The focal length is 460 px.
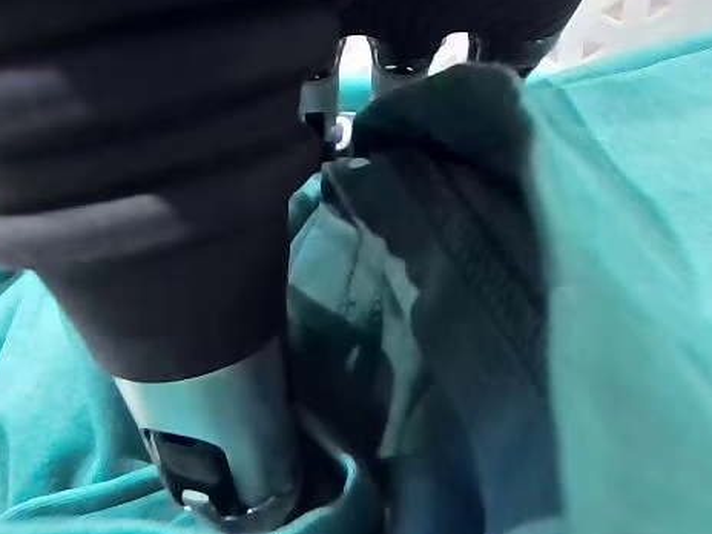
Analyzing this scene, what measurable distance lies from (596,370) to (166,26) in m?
0.091

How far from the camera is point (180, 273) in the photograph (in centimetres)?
5.4

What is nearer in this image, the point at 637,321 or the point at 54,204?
the point at 54,204

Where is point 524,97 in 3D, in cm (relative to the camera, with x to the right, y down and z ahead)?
(3.2, -3.2, 9.3)

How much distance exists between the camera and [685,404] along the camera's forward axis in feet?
0.317

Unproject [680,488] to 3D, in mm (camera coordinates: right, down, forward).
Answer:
(56, 39, 84)

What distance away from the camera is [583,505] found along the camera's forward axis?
79 millimetres

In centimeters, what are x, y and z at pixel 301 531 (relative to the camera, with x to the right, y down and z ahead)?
(-0.9, 4.2, 7.1)

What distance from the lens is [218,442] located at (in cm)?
6.5

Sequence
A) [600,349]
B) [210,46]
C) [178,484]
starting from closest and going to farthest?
[210,46], [178,484], [600,349]

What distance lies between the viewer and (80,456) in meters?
0.092

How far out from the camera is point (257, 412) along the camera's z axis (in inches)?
2.58

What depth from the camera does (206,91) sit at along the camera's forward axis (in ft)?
0.153

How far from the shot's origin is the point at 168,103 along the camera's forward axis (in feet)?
0.149

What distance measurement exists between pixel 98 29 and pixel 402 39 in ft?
0.176

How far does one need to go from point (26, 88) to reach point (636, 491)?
0.103 m

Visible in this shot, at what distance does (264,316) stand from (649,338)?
0.274ft

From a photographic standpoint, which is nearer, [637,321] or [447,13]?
[447,13]

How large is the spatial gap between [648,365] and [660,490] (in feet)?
0.081

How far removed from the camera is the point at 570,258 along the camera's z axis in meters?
0.097

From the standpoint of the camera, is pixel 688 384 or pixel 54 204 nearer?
pixel 54 204

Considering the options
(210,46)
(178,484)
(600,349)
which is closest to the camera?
(210,46)

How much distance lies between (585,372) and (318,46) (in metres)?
0.076
